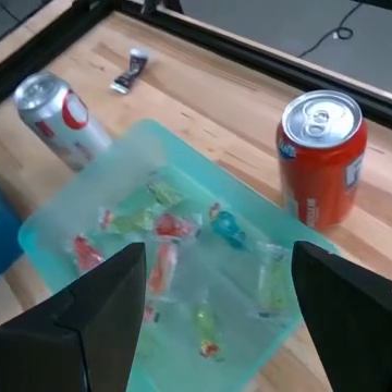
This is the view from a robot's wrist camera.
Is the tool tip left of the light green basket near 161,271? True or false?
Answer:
false
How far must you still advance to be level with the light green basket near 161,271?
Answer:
I'd say 20 cm.
